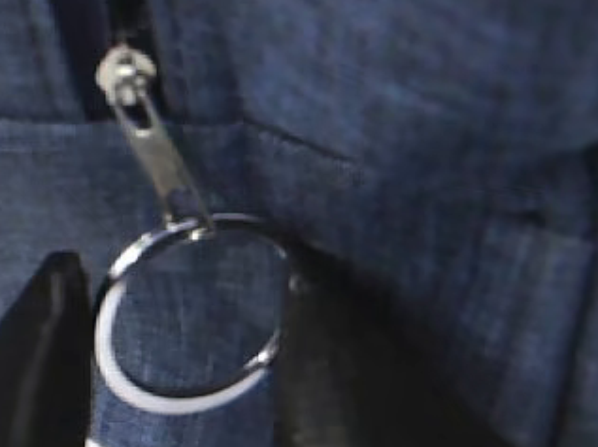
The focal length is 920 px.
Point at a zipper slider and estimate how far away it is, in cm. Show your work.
Pixel: (127, 74)
Edges: (113, 49), (206, 234)
Size in the image = sqrt((206 - 113)**2 + (234 - 49)**2) = 207 px
Real size ~ 2.5 cm
Depth = focal length * real size / size in the image = 920 * 2.5 / 207 = 11.1 cm
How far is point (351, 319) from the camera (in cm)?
10.0
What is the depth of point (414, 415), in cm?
8.2
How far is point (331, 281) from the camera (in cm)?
11.0
